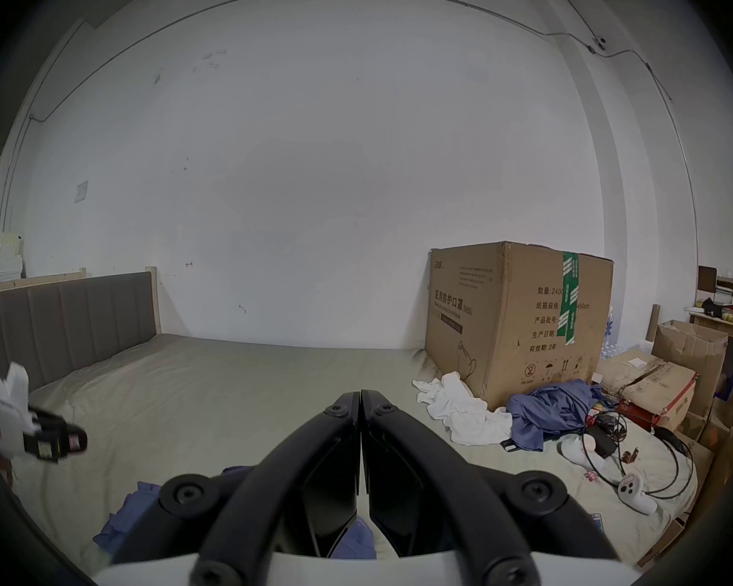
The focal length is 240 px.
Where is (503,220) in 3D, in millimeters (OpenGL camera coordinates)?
(733, 383, -1136)

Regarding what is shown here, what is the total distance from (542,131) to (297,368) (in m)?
1.930

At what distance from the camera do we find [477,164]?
1.091 meters

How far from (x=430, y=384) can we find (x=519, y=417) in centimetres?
33.5

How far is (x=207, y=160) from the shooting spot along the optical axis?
101.2cm

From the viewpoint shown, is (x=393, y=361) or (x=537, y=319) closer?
(x=537, y=319)

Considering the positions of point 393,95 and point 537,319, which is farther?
point 393,95

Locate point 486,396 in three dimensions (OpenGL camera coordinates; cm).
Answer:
(33.6, -29.0, -59.6)

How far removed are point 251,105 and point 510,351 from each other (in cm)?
161.7

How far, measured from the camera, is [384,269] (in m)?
1.148

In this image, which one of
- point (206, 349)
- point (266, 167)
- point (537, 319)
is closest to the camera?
point (537, 319)

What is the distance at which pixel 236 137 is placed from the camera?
3.306 ft

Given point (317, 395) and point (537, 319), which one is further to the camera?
point (317, 395)

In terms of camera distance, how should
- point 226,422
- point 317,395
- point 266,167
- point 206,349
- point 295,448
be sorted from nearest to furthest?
point 295,448
point 226,422
point 317,395
point 206,349
point 266,167

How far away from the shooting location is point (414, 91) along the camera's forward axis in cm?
102.0

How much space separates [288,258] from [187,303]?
65.3 centimetres

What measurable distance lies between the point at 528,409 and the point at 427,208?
0.952 meters

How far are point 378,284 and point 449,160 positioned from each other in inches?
28.91

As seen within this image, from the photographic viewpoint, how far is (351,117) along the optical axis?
3.387ft

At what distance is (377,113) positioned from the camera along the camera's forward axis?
103.5cm

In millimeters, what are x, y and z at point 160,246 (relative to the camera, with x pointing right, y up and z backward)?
(-1174, 256, -1055)

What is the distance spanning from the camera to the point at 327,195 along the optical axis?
1.085m

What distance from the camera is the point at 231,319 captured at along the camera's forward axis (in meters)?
1.135
